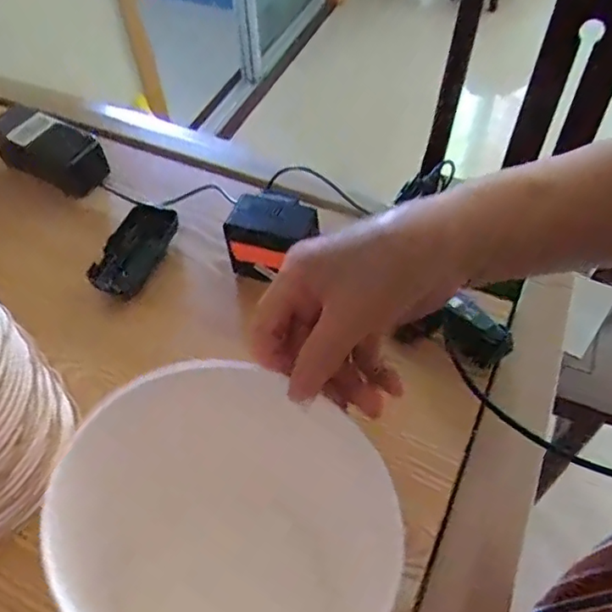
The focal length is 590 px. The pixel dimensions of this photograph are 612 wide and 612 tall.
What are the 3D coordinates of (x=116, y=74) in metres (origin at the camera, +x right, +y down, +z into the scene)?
(-0.438, -0.536, 1.353)

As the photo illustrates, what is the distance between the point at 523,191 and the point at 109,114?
602mm

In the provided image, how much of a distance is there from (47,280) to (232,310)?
0.192 meters

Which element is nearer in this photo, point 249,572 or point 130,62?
point 249,572

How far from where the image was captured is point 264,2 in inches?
91.57

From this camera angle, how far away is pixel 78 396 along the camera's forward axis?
507mm

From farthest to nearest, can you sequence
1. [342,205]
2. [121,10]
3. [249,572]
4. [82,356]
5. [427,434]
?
[121,10]
[342,205]
[82,356]
[427,434]
[249,572]

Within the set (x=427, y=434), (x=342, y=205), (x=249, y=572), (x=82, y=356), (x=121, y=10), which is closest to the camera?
(x=249, y=572)

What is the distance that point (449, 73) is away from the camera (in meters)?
1.133

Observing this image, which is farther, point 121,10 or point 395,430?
point 121,10

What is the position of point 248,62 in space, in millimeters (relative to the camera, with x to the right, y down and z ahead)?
(-217, -925, 2221)

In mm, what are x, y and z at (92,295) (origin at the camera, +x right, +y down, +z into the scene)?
(-203, -10, 558)

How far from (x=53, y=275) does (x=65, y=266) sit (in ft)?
0.049

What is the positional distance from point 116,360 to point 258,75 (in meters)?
1.964

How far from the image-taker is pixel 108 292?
0.558 meters

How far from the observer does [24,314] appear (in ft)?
1.813

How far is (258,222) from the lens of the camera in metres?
0.516

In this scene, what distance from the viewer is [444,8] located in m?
2.351

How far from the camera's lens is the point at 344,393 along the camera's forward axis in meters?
0.321

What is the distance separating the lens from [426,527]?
0.437 m

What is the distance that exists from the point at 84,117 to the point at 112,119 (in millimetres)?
35

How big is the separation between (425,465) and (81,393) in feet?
0.975

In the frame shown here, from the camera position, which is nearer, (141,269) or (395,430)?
(395,430)
